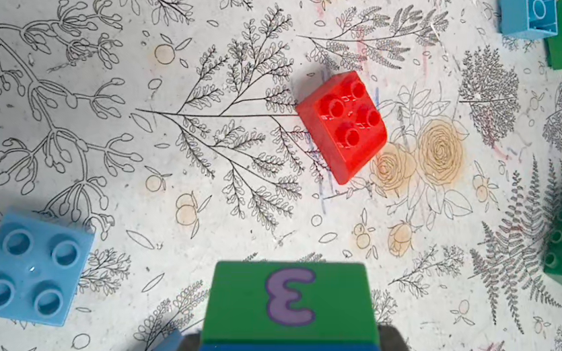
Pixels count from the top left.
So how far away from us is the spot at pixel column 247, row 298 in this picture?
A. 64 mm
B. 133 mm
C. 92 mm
C
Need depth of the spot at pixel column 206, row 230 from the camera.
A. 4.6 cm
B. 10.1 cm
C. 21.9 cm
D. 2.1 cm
C
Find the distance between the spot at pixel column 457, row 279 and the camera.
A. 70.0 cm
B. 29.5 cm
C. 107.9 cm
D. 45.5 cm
B
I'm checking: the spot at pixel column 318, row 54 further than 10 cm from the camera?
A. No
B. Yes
B
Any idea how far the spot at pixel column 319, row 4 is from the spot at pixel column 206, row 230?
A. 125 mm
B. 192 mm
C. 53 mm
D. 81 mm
A
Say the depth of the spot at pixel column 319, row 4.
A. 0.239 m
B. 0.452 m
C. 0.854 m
A
